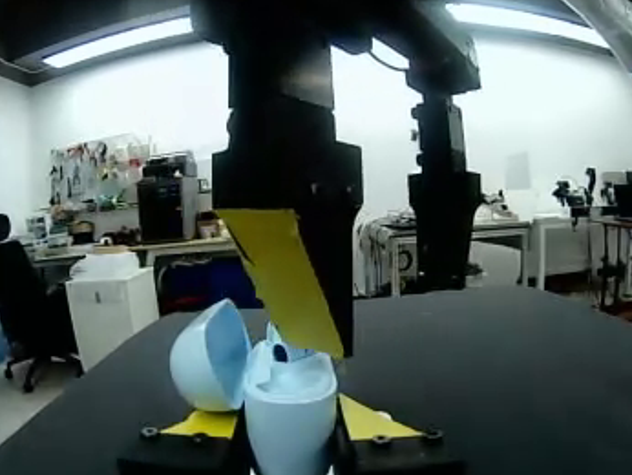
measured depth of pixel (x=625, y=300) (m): 2.39
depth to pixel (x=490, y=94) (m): 2.90
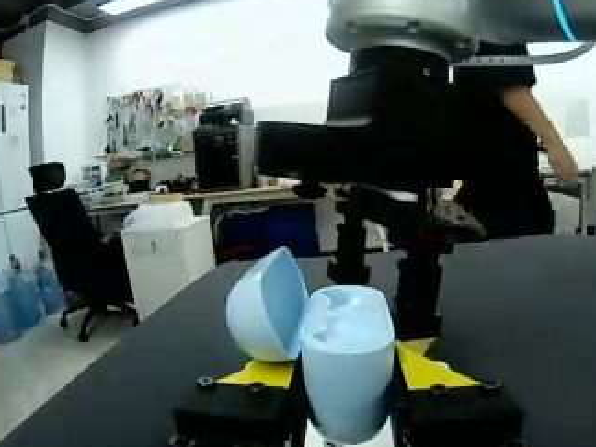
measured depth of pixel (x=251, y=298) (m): 0.10
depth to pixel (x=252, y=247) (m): 2.88
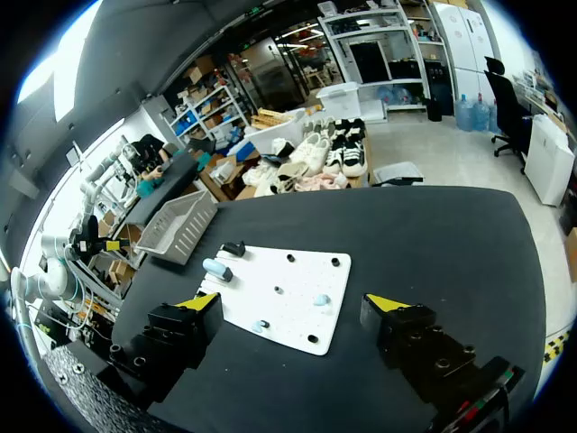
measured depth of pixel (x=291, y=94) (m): 3.37
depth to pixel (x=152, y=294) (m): 0.44
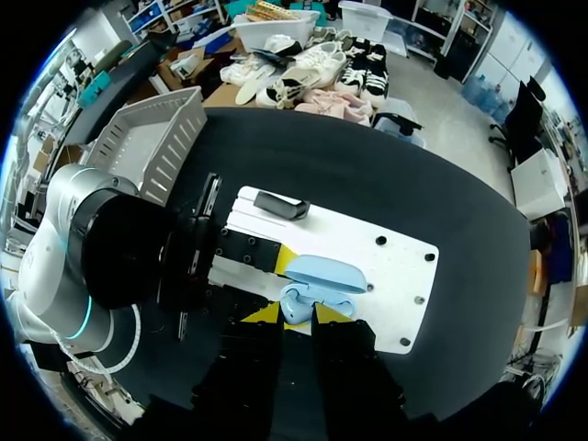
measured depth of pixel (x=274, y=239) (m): 0.24
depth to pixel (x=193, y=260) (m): 0.12
